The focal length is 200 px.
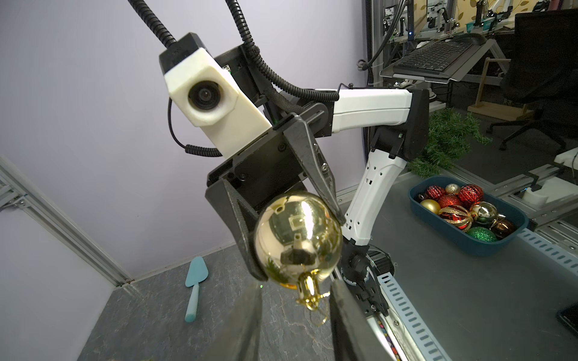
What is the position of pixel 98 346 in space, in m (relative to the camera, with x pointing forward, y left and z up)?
(0.555, 0.530, -0.432)

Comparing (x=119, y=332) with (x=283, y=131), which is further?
(x=119, y=332)

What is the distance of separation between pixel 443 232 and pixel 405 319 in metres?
0.25

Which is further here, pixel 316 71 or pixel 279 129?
pixel 316 71

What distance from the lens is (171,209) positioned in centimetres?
66.7

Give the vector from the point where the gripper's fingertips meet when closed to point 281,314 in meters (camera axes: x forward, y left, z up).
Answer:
(0.409, 0.026, -0.268)

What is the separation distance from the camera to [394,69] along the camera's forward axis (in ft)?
1.88

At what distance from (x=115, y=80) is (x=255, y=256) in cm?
60.4

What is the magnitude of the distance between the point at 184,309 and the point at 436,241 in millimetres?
729

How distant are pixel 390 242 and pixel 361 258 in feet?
0.64

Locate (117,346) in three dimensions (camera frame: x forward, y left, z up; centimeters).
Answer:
(54.3, 46.8, -42.2)

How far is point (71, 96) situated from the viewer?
1.586 ft

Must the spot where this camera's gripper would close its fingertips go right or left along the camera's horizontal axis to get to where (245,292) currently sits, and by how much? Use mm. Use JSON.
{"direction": "left", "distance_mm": 19}

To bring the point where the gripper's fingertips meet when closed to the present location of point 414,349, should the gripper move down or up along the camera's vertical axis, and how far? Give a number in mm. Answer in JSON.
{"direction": "down", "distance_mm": 266}

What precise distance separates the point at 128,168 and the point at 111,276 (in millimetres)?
410

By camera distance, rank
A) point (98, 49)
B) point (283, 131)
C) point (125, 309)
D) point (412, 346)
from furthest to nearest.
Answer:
1. point (125, 309)
2. point (98, 49)
3. point (412, 346)
4. point (283, 131)

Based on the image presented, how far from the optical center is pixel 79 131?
1.700 feet

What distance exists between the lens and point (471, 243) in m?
0.48

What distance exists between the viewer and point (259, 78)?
0.704 feet

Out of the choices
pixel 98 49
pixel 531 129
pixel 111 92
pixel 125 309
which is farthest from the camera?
pixel 531 129

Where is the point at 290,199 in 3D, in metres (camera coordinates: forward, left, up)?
(0.117, 0.001, -0.012)

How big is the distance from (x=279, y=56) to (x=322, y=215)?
0.55 metres

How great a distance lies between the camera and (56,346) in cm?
52.3

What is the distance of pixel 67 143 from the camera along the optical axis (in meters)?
0.52

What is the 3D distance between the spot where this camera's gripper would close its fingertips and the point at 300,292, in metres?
0.007

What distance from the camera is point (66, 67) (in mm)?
460

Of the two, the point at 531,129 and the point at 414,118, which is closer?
the point at 414,118
